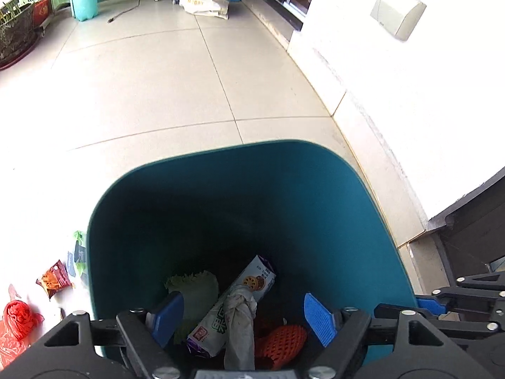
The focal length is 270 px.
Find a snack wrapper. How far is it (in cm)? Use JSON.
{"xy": [54, 281], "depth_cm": 37.3}
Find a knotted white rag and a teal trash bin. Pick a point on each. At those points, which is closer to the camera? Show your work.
Knotted white rag: pixel (239, 326), depth ≈ 30.9 cm
Teal trash bin: pixel (370, 244), depth ≈ 21.1 cm
Depths: 21.1 < 30.9
Closer: teal trash bin
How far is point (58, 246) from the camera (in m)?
0.41
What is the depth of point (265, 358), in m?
0.31
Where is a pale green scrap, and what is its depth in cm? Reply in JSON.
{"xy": [195, 285], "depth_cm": 40.3}
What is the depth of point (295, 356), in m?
0.32
